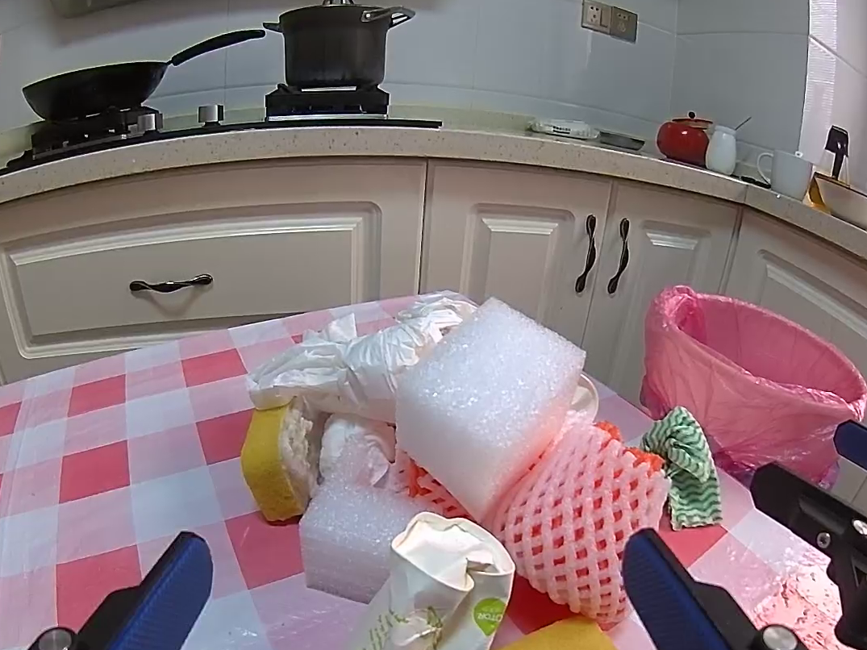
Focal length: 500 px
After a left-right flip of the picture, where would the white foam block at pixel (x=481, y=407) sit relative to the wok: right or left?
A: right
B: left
B
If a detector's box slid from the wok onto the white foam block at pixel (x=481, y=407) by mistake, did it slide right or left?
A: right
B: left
A
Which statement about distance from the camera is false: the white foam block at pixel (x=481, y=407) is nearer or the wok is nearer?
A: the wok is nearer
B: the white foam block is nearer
A
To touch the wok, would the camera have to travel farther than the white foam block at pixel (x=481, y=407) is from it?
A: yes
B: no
A
